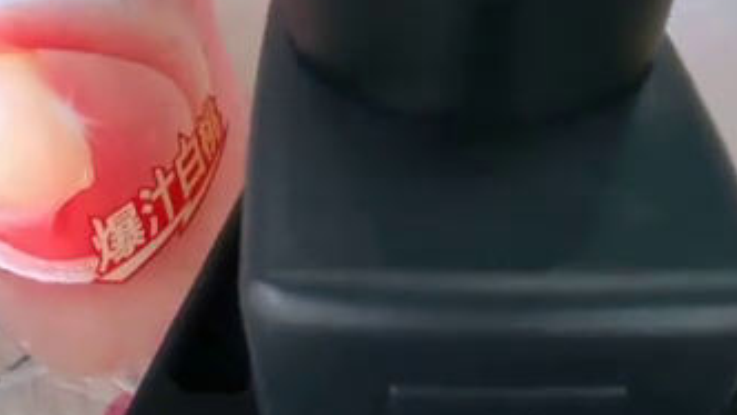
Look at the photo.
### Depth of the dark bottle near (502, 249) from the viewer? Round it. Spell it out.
Five centimetres.

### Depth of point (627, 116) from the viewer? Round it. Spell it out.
Six centimetres.

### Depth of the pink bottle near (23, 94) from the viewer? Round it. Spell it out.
Ten centimetres.

